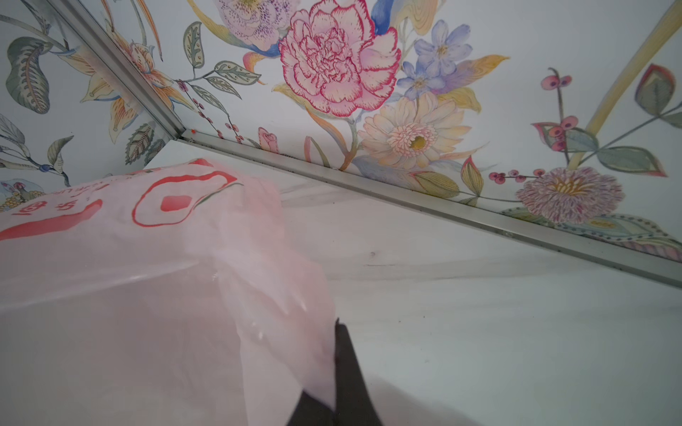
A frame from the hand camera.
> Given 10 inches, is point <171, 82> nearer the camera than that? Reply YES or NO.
NO
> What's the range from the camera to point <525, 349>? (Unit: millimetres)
Looks like 241 millimetres.
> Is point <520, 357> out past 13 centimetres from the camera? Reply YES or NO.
YES
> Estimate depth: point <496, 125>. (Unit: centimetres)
25.8 centimetres, roughly.
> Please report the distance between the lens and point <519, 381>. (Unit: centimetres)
22.9 centimetres.
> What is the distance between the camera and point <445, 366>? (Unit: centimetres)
Approximately 24.5 centimetres.
